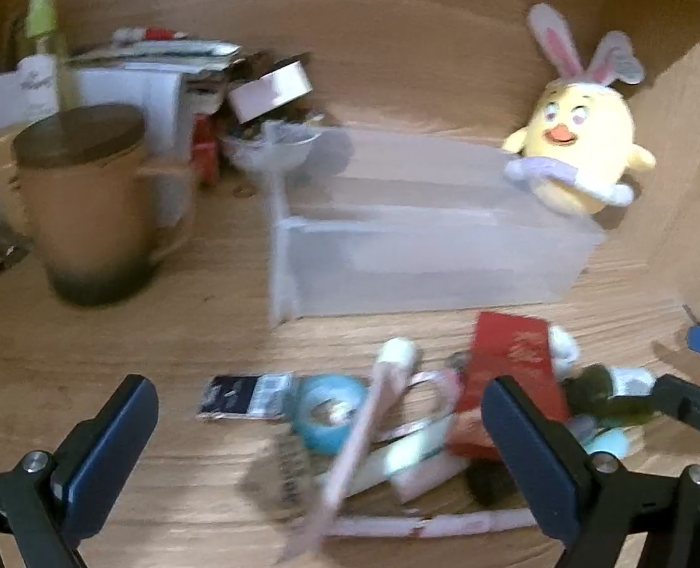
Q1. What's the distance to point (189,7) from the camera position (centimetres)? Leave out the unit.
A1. 30.7

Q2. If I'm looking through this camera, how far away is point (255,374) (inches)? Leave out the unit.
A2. 8.5

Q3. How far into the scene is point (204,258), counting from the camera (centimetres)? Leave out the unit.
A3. 28.4

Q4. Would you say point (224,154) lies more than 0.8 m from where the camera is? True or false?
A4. false

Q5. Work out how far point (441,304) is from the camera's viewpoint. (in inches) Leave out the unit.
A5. 10.9

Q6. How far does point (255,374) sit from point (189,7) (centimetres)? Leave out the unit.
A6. 36.5

